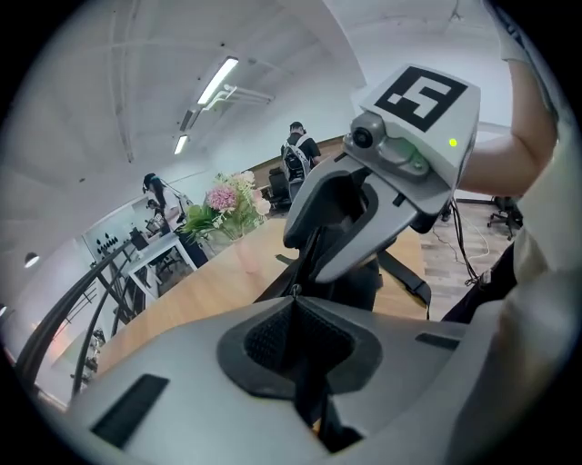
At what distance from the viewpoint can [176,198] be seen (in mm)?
1428

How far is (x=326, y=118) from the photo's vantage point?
7.268ft

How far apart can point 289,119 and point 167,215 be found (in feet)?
9.858

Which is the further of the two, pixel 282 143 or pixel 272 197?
pixel 272 197

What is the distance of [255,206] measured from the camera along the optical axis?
12.20 inches

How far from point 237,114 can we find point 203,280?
14.485 feet

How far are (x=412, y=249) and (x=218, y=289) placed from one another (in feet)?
1.991

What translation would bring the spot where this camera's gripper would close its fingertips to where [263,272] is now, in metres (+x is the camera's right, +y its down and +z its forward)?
(-0.099, 0.085, 0.322)

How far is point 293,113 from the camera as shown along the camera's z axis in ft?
8.013

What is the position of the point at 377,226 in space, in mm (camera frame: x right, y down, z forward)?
(61, -3, 87)

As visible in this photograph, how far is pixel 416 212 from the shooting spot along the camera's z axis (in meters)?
0.073

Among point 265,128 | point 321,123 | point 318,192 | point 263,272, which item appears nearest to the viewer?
point 318,192

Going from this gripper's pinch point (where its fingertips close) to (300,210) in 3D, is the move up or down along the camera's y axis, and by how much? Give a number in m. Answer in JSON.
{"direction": "up", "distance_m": 0.074}

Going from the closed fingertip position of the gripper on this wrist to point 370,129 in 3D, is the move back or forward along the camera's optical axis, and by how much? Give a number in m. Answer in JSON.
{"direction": "back", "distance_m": 0.033}

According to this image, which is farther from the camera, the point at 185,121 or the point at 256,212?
the point at 185,121

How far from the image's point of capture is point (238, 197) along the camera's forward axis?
302 millimetres

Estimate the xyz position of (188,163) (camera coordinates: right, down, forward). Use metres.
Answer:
(-3.972, -2.606, 4.271)

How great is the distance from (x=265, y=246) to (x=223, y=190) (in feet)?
1.139

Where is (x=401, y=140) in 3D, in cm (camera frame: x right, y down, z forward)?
(8.0, -6.6, 7.3)

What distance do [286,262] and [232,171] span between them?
4832 millimetres

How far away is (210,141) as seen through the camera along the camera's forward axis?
401.1 cm

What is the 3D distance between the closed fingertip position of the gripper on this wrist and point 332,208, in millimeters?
89

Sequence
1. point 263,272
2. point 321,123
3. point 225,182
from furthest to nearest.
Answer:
point 321,123 → point 263,272 → point 225,182

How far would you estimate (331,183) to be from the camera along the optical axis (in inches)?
4.84

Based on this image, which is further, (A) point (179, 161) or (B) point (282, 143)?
(A) point (179, 161)

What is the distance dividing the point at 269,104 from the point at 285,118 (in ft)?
1.927

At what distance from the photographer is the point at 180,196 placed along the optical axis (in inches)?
57.81
